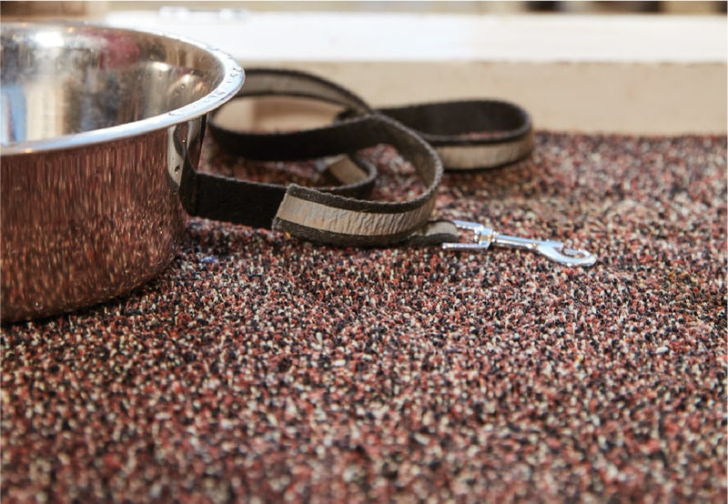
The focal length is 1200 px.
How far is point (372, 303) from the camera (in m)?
0.499
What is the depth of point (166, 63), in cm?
54.8
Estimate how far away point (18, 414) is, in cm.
43.2
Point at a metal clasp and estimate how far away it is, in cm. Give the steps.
Pixel: (519, 242)
Endpoints: (442, 244), (595, 258)
Apparent span = sqrt((595 - 442)^2 + (258 - 244)^2) = 154 px
Real span ≈ 6.9 cm
Distance = focal length * real span / apparent span = 1200 * 6.9 / 154 = 53.8 cm
